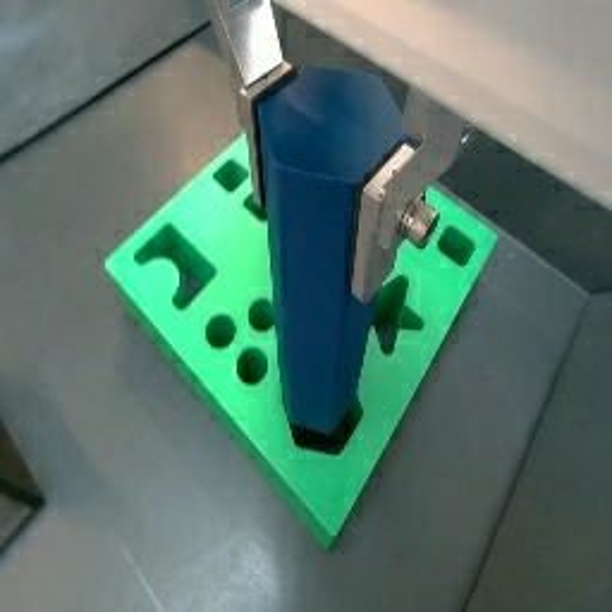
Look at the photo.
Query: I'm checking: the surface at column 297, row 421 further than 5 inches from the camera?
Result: yes
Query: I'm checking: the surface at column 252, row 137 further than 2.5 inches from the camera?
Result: yes
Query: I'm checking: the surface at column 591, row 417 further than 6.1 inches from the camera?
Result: yes
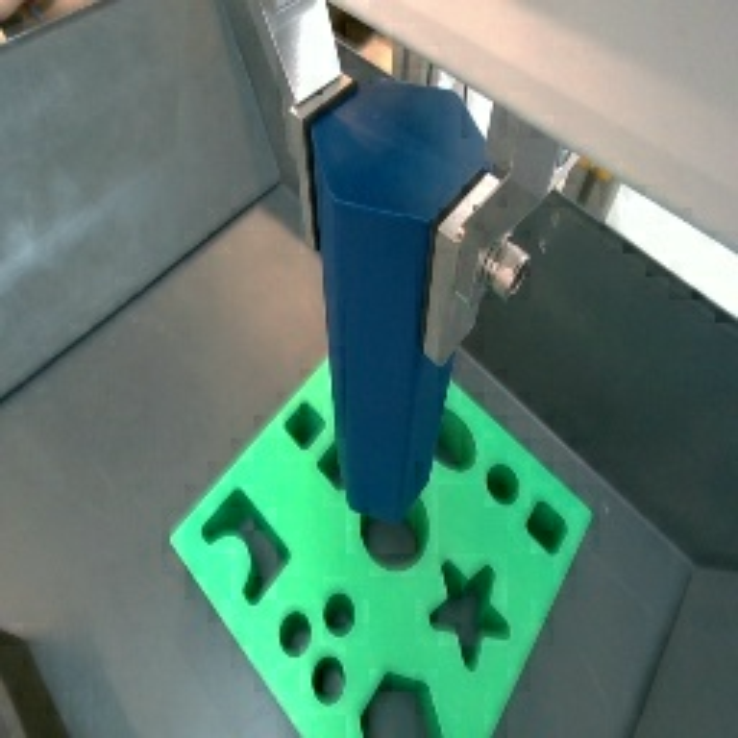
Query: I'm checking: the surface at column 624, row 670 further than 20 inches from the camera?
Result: no
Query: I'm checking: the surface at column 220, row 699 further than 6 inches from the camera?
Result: yes
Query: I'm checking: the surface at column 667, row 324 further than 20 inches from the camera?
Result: no
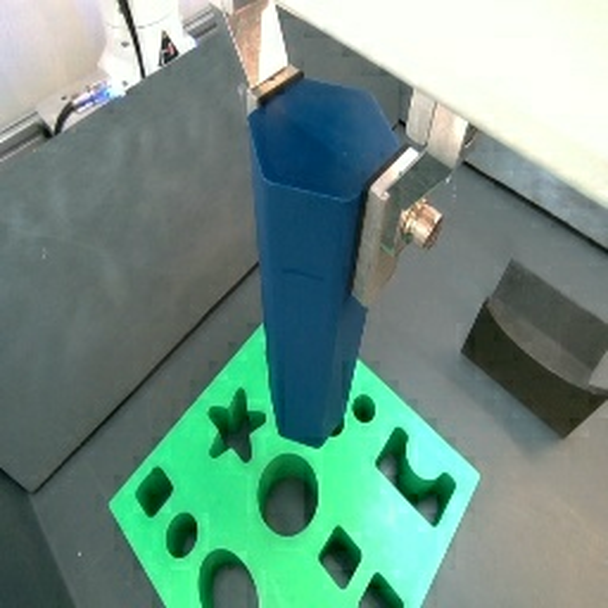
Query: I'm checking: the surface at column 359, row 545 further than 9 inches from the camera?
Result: yes
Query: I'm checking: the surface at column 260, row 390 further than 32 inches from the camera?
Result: no
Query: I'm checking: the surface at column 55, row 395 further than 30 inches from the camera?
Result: no
